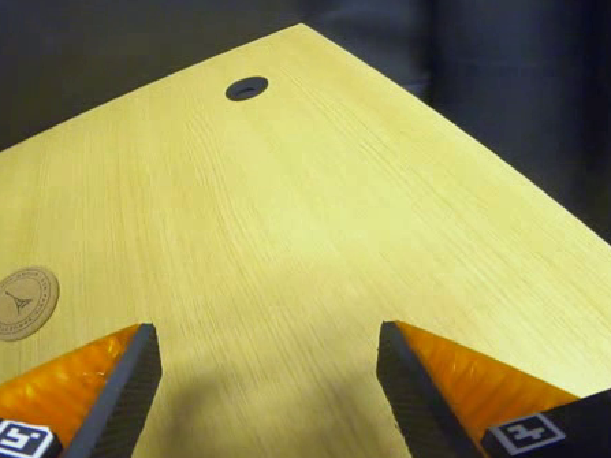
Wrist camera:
distance the surface at <495, 18> to the surface at <47, 51>:
629 mm
camera-to-surface at <47, 51> distance:
460 mm
deeper object, the surface at <252, 41> vs the surface at <427, 386>:
the surface at <252, 41>
